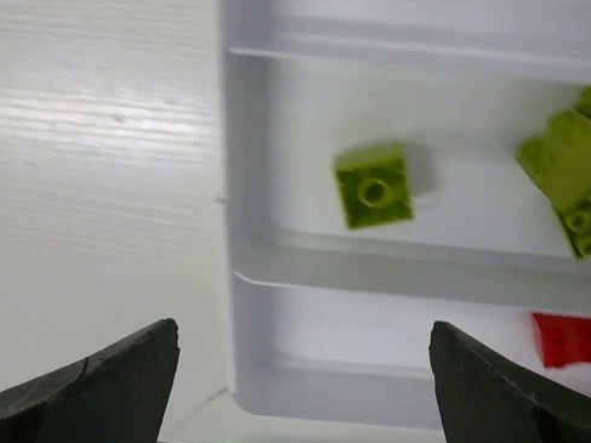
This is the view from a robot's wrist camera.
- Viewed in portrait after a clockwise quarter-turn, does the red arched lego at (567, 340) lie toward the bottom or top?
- bottom
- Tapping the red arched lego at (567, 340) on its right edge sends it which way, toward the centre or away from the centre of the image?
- toward the centre
